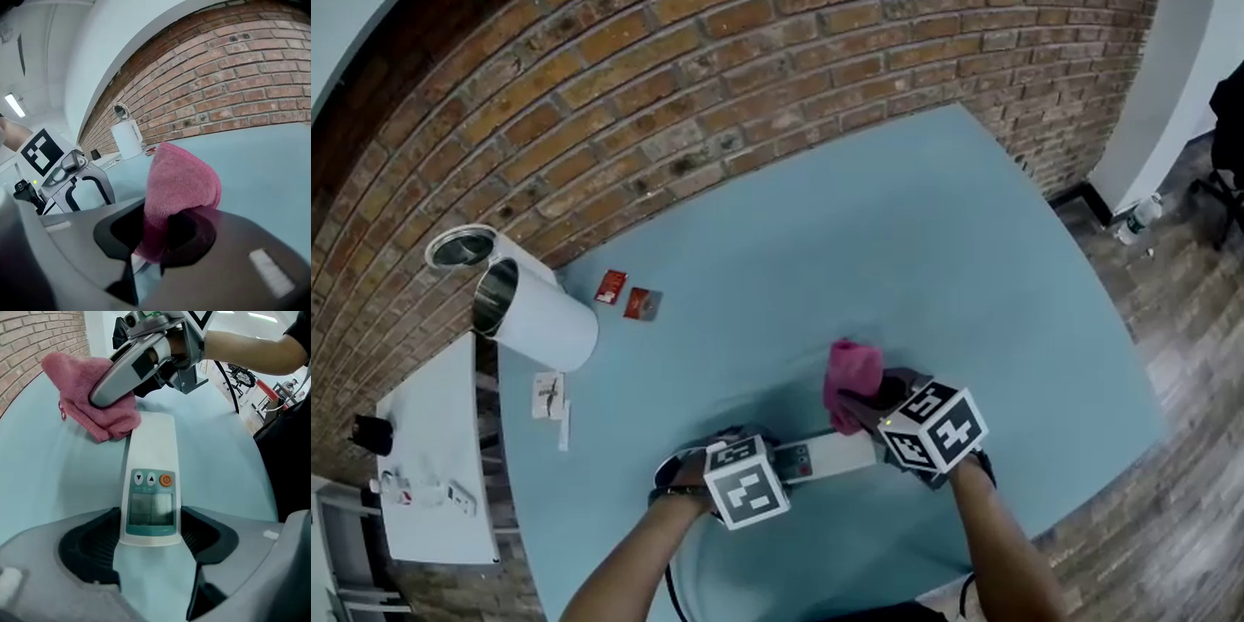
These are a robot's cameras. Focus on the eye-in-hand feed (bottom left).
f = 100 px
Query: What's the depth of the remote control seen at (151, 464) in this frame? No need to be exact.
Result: It's 0.10 m away.
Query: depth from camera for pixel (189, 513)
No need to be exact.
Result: It's roughly 0.08 m from the lens.
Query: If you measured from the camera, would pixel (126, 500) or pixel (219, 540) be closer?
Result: Pixel (219, 540) is nearer.
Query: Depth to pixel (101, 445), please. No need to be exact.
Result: Approximately 0.12 m.
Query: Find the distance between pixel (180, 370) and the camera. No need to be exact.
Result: About 0.10 m.
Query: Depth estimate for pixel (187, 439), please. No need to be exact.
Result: About 0.14 m.
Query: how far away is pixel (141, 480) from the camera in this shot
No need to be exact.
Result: 0.10 m, roughly.
